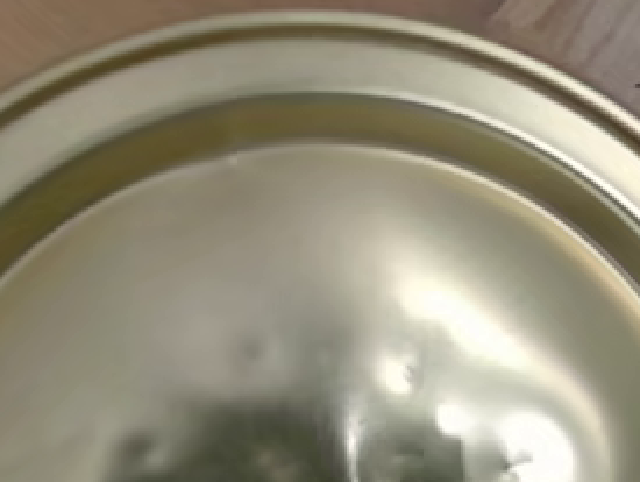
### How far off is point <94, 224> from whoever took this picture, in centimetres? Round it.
~14 centimetres

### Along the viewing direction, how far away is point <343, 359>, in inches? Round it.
~6 inches

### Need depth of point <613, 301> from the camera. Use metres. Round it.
~0.14 metres

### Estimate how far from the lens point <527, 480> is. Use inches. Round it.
~5 inches

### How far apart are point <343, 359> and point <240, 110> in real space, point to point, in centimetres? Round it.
~4 centimetres

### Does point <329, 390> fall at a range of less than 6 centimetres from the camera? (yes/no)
no

